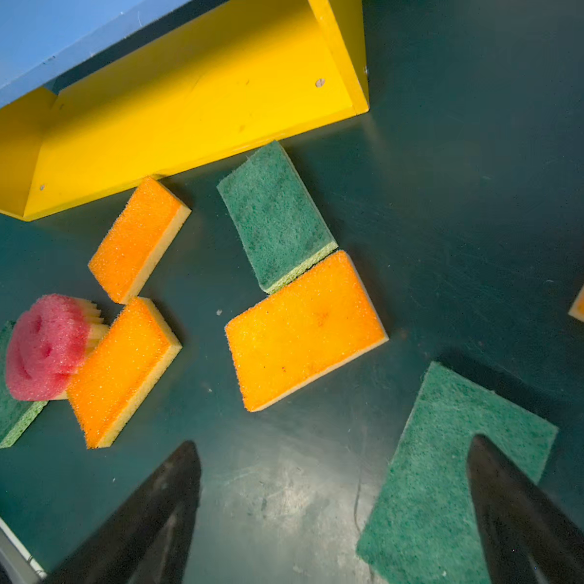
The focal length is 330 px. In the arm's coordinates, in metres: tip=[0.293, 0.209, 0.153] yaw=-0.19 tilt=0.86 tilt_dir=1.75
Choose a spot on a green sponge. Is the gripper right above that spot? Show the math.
Green sponge: at (286, 238)
Where the gripper would land: (405, 412)
Error right in the picture ≈ -0.082 m
Error up in the picture ≈ 0.124 m
Picture right, in the arm's axes = (cos(yaw), sin(yaw)) = (cos(-0.19), sin(-0.19)) = (0.982, -0.189)
Picture up, in the arm's axes = (-sin(yaw), cos(yaw)) = (0.189, 0.982)
Move = error right × picture right + error up × picture up = -0.082 × (0.982, -0.189) + 0.124 × (0.189, 0.982) = (-0.057, 0.137) m
New position = tip + move = (0.293, 0.209) + (-0.057, 0.137) = (0.236, 0.346) m
Length of the move = √((-0.057)² + 0.137²) = 0.148 m
Lined up (within 0.02 m)? 0.148 ≥ 0.02, so no
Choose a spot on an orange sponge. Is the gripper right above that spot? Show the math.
Orange sponge: at (312, 327)
Where the gripper would land: (405, 412)
Error right in the picture ≈ -0.058 m
Error up in the picture ≈ 0.055 m
Picture right, in the arm's axes = (cos(yaw), sin(yaw)) = (cos(-0.19), sin(-0.19)) = (0.982, -0.189)
Picture up, in the arm's axes = (-sin(yaw), cos(yaw)) = (0.189, 0.982)
Move = error right × picture right + error up × picture up = -0.058 × (0.982, -0.189) + 0.055 × (0.189, 0.982) = (-0.047, 0.065) m
New position = tip + move = (0.293, 0.209) + (-0.047, 0.065) = (0.246, 0.274) m
Length of the move = √((-0.047)² + 0.065²) = 0.080 m
Lined up (within 0.02 m)? 0.080 ≥ 0.02, so no
